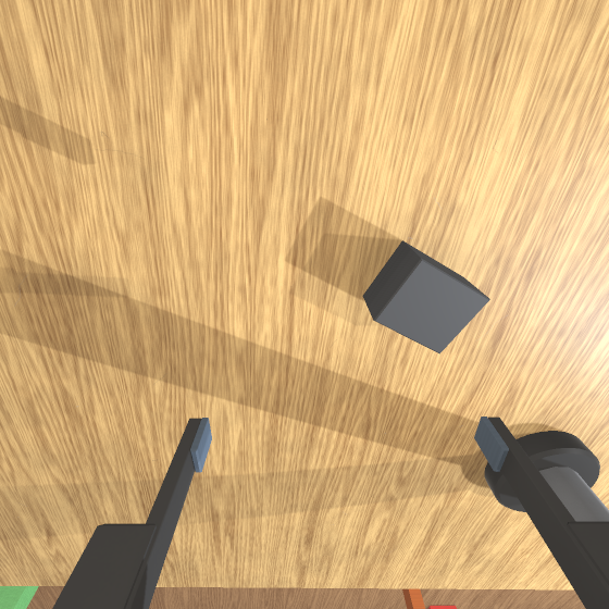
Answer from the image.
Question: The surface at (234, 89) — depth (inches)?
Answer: 6.0

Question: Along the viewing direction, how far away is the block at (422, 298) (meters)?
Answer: 0.171

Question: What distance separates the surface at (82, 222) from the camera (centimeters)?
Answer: 17.8

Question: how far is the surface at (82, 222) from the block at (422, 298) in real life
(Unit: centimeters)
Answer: 19.4

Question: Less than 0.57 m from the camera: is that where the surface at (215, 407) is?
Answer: yep

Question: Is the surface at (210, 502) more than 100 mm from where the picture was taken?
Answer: yep

